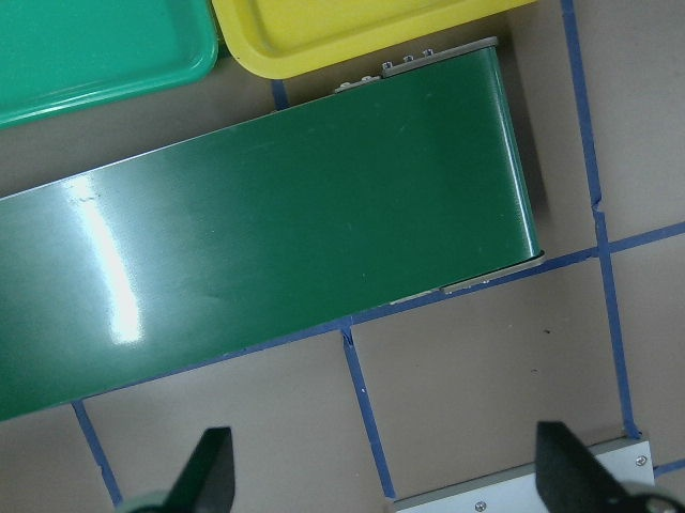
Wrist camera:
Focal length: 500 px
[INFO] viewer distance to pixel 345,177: 34.1 cm
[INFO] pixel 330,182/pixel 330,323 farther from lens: pixel 330,323
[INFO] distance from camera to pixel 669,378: 47.0 cm
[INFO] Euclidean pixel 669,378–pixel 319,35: 44.4 cm
